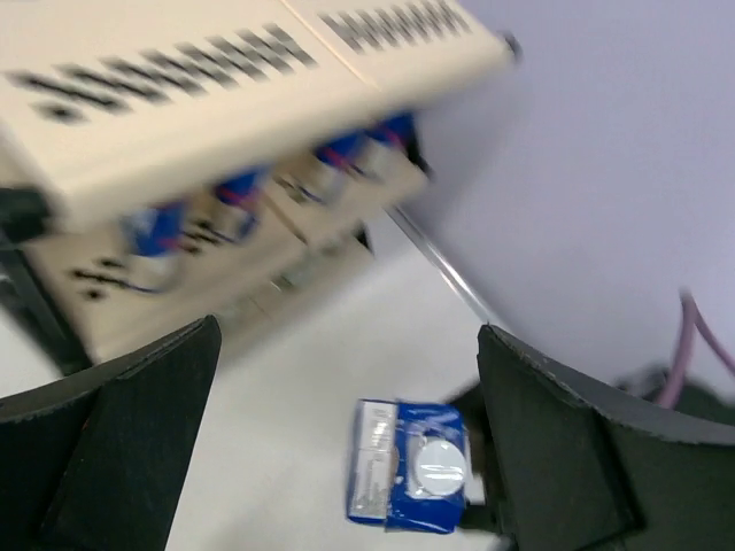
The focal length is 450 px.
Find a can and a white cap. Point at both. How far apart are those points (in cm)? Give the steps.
Can: at (152, 230), depth ≈ 33.2 cm
White cap: at (440, 464), depth ≈ 24.7 cm
Offset in the image plane ≈ 24.3 cm
Depth offset = 33.2 − 24.7 = 8.5 cm
Straight-line distance = √(offset in the image plane² + depth offset²) = √(24.3² + 8.5²) = 25.7 cm
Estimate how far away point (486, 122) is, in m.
0.77
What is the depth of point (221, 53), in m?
0.30
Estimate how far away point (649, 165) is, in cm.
62.8
